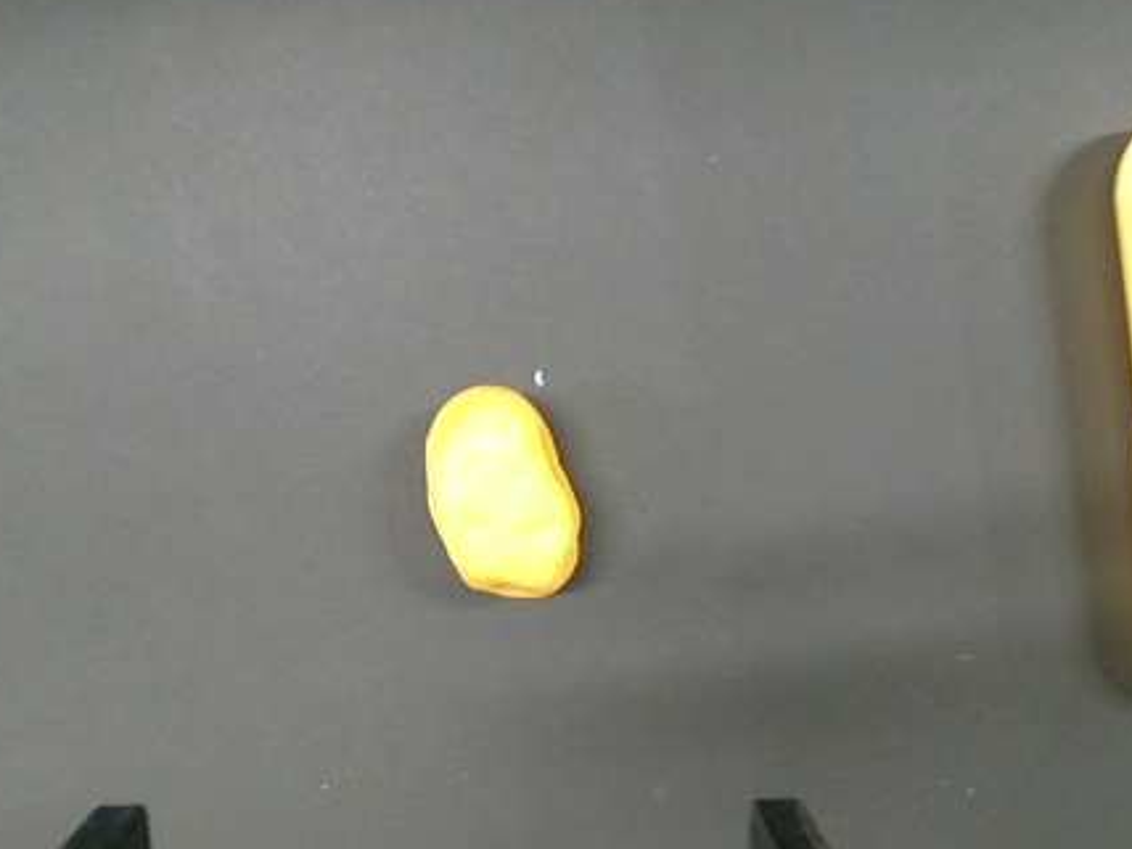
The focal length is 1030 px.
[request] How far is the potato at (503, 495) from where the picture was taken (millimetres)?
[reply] approx. 416 mm
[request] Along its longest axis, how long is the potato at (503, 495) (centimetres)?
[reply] approx. 9.2 cm
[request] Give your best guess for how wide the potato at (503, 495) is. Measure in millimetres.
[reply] approx. 59 mm
